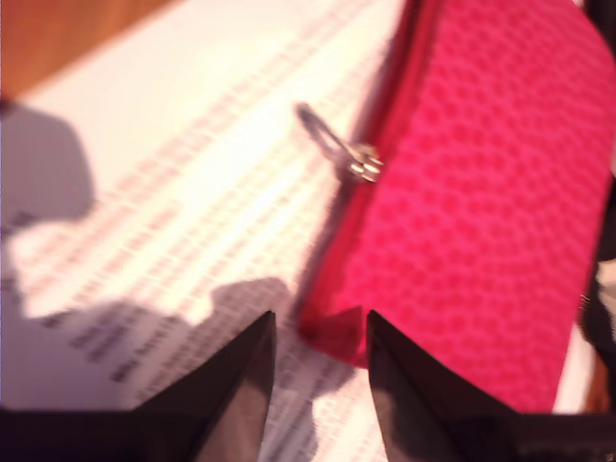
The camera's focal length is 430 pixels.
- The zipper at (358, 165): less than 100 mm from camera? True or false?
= false
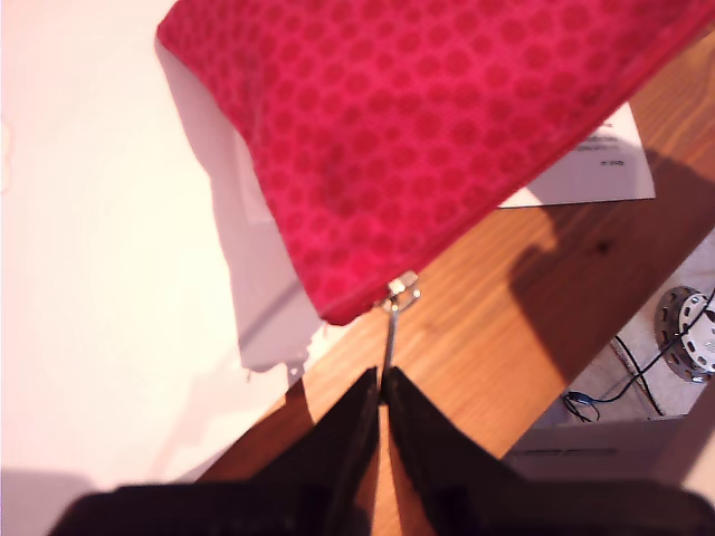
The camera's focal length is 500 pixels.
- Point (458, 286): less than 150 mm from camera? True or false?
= false
